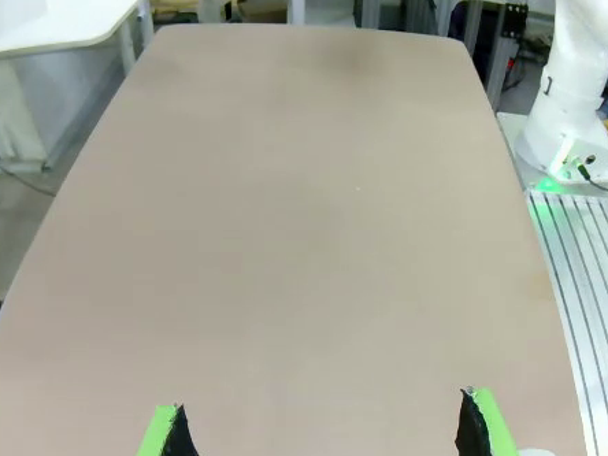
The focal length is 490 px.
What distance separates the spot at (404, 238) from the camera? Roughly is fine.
55 cm

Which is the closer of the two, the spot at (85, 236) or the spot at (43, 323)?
the spot at (43, 323)

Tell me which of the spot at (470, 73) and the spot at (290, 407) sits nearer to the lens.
the spot at (290, 407)

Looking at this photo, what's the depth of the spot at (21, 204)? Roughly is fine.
190 cm

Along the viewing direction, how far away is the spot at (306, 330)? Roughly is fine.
47 cm

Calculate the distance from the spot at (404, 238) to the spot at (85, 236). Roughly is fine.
37 cm

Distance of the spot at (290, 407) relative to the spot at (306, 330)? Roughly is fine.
8 cm

